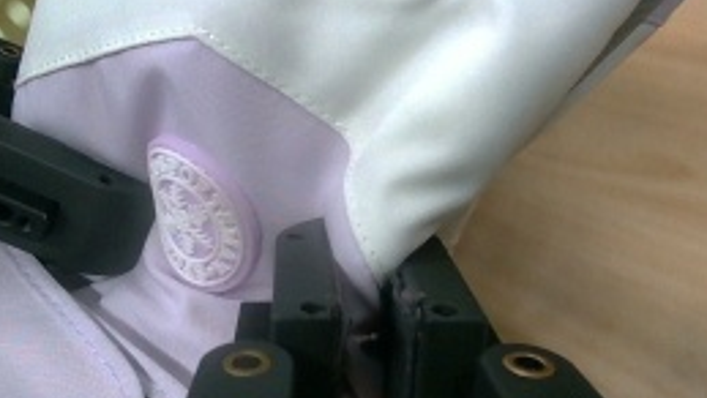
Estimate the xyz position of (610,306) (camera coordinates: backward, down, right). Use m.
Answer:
(-0.187, 0.033, 0.077)

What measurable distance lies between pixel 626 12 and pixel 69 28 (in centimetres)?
8.7

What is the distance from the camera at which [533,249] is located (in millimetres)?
204

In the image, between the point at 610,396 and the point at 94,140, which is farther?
the point at 610,396

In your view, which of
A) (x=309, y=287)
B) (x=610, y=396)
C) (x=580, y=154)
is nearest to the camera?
(x=309, y=287)

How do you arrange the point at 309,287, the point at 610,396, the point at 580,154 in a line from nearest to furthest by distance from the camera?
the point at 309,287 < the point at 610,396 < the point at 580,154

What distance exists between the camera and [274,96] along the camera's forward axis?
0.094 meters

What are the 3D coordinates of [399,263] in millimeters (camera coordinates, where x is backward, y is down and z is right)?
(-99, 11, 7)

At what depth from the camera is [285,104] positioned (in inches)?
3.72

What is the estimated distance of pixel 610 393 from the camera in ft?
0.560

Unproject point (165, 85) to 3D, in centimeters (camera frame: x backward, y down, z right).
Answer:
(-9.5, -1.8, -3.1)

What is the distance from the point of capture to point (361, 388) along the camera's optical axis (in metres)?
0.096

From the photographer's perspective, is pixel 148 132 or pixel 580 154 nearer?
pixel 148 132

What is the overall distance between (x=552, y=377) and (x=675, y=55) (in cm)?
21.5

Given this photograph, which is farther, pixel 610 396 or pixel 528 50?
pixel 610 396

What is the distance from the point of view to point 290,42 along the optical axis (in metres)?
0.090

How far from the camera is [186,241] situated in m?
0.109

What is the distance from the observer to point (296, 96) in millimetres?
94

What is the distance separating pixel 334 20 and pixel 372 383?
0.057 metres

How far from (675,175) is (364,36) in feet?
0.530

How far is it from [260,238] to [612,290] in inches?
5.05

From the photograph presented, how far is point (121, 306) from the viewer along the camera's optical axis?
0.124 meters

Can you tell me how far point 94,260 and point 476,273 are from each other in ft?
0.433
